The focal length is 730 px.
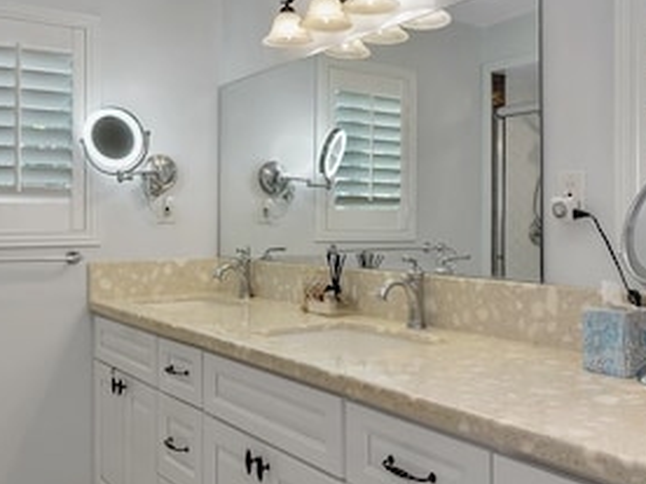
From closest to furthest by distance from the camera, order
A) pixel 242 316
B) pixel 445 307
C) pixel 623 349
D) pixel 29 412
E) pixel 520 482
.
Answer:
1. pixel 520 482
2. pixel 623 349
3. pixel 445 307
4. pixel 242 316
5. pixel 29 412

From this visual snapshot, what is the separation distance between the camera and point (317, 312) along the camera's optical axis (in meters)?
2.54

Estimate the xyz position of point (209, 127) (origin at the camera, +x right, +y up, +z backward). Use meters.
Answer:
(-0.49, 0.52, -3.33)

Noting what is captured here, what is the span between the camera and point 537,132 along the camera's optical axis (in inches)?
70.8

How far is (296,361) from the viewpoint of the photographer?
1647 mm

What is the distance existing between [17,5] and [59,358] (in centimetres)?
137

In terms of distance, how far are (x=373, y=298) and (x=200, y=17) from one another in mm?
1634

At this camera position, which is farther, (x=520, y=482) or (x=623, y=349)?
(x=623, y=349)

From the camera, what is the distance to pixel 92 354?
10.2ft

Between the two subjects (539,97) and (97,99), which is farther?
(97,99)

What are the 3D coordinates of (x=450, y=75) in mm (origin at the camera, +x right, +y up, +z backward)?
(377, 486, -2084)

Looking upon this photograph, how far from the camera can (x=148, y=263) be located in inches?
125

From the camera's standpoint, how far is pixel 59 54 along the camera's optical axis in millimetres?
2999

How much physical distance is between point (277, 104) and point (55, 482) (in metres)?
1.71

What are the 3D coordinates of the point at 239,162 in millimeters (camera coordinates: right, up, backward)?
(-336, 343, -3169)

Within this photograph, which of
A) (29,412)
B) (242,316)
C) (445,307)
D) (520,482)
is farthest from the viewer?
(29,412)

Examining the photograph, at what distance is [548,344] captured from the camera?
5.83ft

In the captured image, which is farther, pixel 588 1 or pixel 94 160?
pixel 94 160

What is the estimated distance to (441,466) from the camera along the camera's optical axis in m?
1.27

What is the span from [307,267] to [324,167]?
0.39 metres

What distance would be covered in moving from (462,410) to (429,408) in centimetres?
7

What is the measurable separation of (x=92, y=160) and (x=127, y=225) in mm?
308

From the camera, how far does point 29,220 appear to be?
9.69 ft
